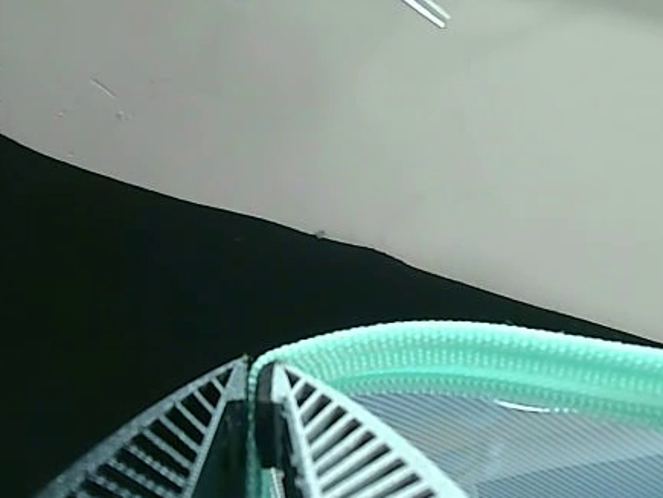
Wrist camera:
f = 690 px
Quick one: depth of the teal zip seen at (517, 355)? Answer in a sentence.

I'd say 162 mm.

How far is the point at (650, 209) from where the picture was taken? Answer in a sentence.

The camera is 565 mm from the point at (650, 209).

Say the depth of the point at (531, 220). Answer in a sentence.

That's 599 mm.

